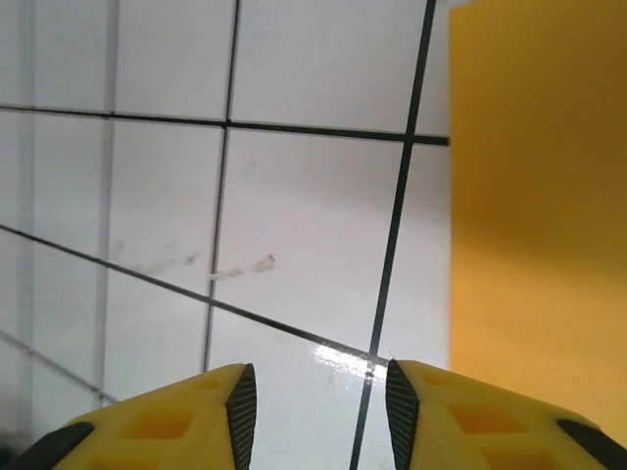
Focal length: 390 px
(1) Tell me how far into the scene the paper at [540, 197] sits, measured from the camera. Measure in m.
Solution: It's roughly 0.142 meters from the lens.
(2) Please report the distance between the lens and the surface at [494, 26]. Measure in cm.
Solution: Somewhere near 14.4 centimeters.
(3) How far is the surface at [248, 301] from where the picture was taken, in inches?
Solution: Depth: 8.3 inches.
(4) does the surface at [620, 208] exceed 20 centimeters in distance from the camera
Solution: no
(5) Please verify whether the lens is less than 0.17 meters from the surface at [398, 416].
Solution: yes
